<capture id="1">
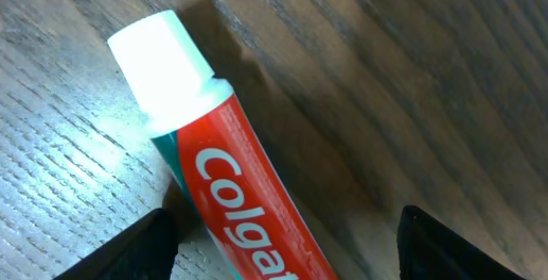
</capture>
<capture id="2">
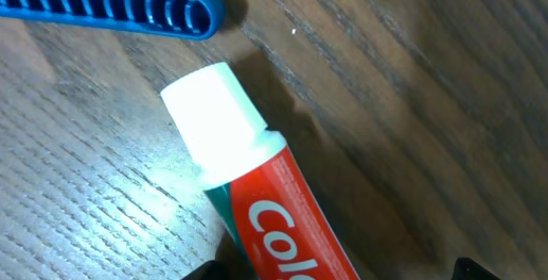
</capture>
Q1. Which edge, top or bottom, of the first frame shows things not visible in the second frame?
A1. bottom

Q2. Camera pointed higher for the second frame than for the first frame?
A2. yes

